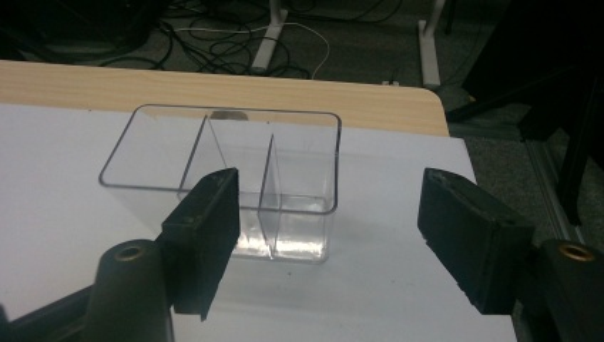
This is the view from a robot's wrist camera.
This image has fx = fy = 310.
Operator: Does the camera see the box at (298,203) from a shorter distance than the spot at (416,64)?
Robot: yep
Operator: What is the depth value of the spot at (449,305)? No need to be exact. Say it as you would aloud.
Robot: twenty-two centimetres
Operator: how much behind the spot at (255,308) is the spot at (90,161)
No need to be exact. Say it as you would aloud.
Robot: eight centimetres
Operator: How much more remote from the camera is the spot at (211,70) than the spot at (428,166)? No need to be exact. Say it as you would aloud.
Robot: one hundred seven centimetres
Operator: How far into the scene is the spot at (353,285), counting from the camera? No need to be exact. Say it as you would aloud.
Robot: twenty-three centimetres
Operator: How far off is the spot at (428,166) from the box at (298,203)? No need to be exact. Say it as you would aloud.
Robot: thirteen centimetres
